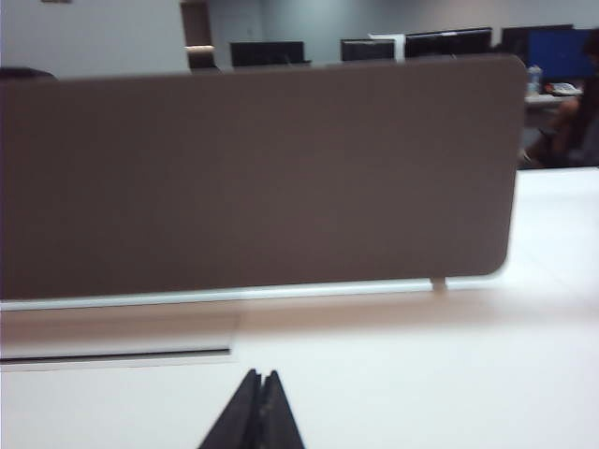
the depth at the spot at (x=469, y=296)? 67.5 centimeters
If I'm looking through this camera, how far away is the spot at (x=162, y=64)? 234.2 centimeters
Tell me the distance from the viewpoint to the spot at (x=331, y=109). 57.3 centimeters
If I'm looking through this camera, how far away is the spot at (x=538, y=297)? 66.5 centimeters
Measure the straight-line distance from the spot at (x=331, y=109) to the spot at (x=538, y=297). 43.3 centimeters
